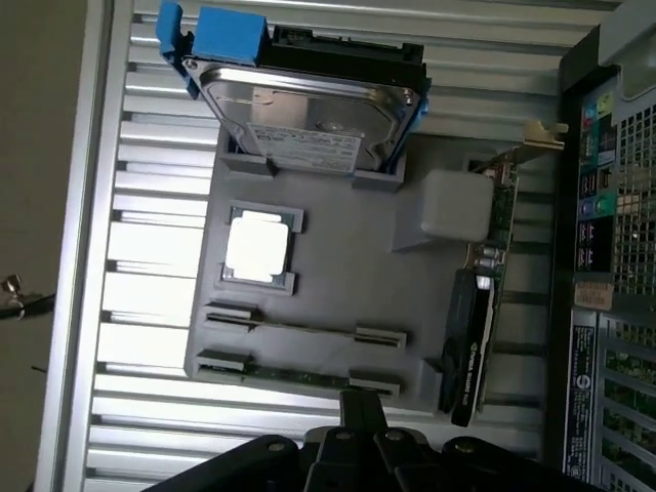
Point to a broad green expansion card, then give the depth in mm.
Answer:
(482, 296), 232 mm

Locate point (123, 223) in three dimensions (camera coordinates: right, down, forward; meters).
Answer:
(-0.161, -0.021, 0.317)

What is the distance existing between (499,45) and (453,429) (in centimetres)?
30.8

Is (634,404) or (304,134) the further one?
(634,404)

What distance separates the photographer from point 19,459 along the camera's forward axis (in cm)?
113.7

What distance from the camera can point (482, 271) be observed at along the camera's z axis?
24.1cm

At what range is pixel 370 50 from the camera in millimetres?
162

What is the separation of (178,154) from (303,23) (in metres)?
0.15

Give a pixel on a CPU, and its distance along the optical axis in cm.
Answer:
[256, 246], 29.3 cm

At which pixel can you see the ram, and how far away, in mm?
(296, 375), 294 mm

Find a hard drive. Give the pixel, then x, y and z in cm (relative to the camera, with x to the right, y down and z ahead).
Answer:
[308, 103], at (-0.8, -6.6, 17.8)

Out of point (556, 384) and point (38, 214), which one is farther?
point (38, 214)

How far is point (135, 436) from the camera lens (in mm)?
310

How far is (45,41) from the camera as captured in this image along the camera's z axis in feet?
3.98

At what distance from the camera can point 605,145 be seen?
0.27 meters

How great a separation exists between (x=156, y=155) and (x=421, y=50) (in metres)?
0.23

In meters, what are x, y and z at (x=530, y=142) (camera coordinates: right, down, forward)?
(0.097, -0.051, 0.191)

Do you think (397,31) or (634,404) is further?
(397,31)

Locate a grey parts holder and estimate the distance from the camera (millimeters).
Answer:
[339,256], 307 millimeters

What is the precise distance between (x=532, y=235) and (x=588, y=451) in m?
0.16

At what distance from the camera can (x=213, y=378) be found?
284mm

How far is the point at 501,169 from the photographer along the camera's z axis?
0.775 ft
